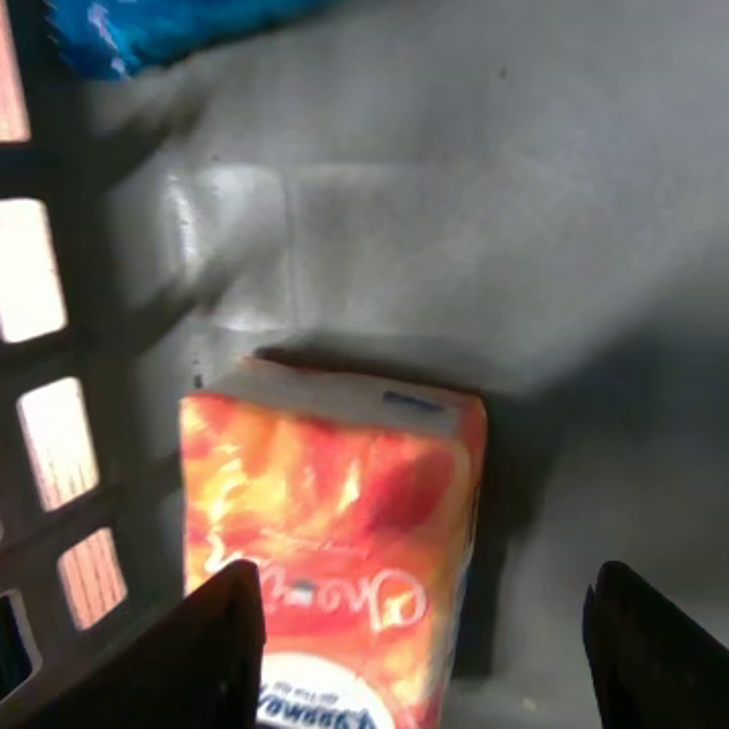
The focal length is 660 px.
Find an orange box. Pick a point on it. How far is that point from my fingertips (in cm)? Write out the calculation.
Where the fingertips would meet: at (413, 599), depth ≈ 9.5 cm
Orange box: at (331, 456), depth ≈ 11.2 cm
Ahead = object depth − fingertip depth = 11.2 − 9.5 = 1.7 cm
Right of the fingertips ≈ -1.4 cm
Down from the fingertips ≈ -1.8 cm
Straight-line distance = √(ahead² + right² + down²) = √(1.7² + (-1.4)² + (-1.8)²) = 2.8 cm
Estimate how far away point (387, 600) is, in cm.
11.7
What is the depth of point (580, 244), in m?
0.12
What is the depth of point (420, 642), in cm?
11.9
